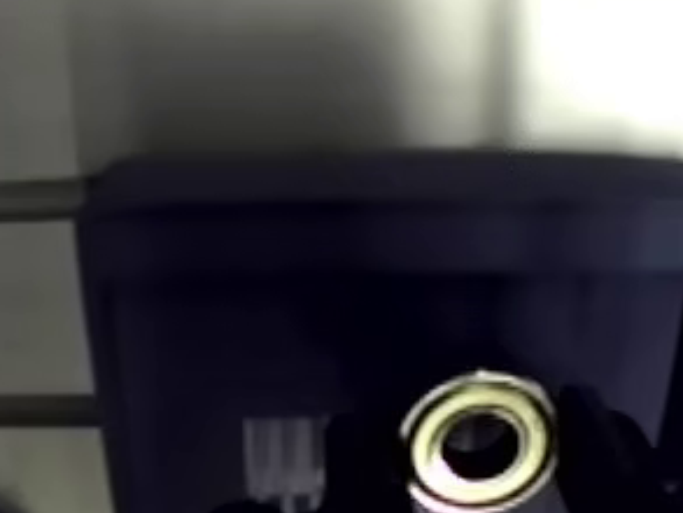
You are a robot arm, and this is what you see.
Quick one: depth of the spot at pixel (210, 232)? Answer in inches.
5.8 inches.
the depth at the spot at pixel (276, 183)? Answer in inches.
6.2 inches.
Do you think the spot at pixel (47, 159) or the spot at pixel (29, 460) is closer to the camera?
The spot at pixel (47, 159).
